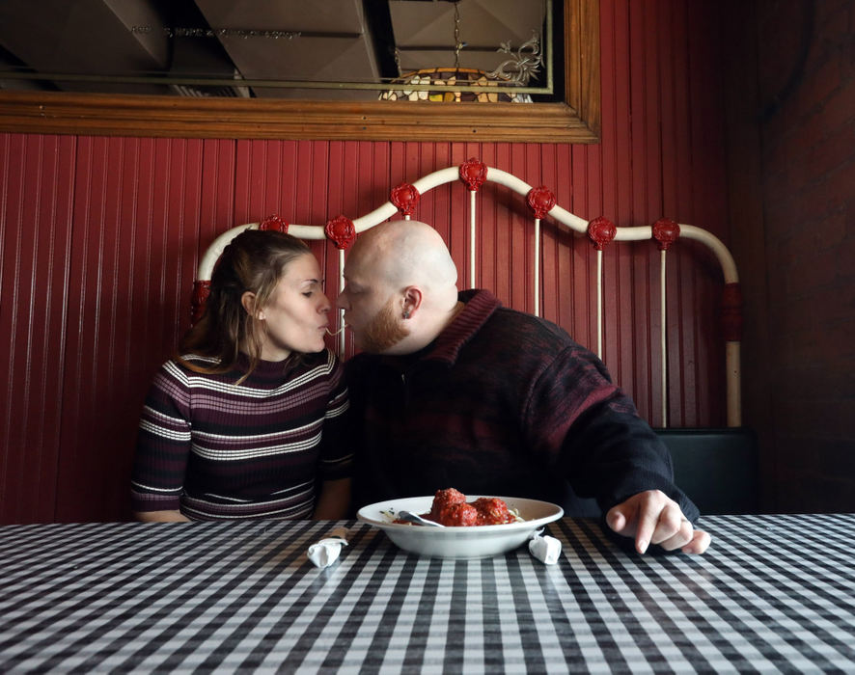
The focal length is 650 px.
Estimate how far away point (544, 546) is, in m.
0.749
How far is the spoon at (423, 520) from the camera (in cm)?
79.0
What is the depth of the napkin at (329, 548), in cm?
74.4
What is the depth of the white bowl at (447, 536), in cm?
74.9
